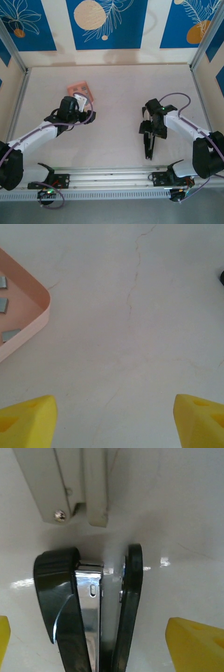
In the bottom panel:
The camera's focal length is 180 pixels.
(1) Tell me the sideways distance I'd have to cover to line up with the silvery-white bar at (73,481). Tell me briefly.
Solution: 7 millimeters to the left, approximately.
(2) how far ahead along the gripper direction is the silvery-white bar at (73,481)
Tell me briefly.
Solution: About 21 millimeters, forward only.
